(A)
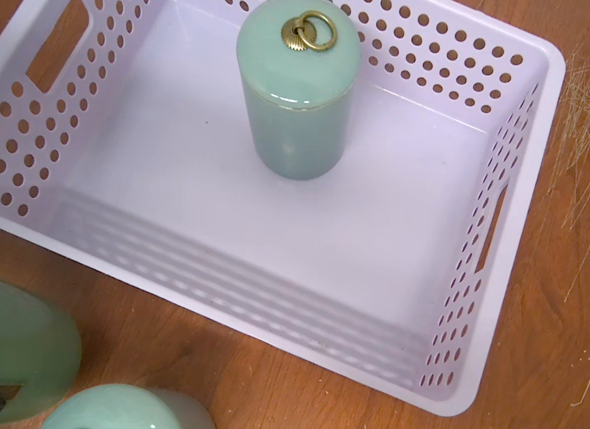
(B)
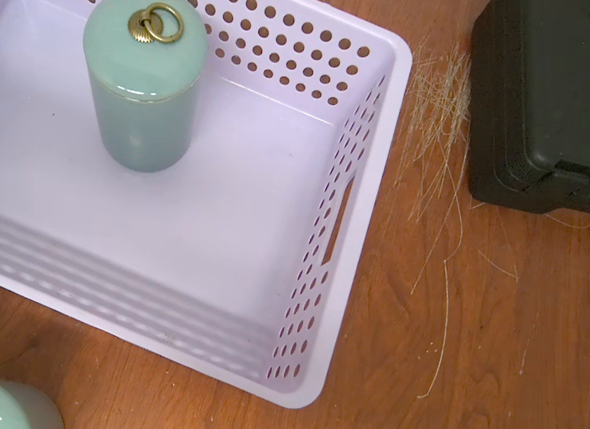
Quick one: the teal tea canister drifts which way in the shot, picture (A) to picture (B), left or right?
left
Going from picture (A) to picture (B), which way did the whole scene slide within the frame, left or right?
left
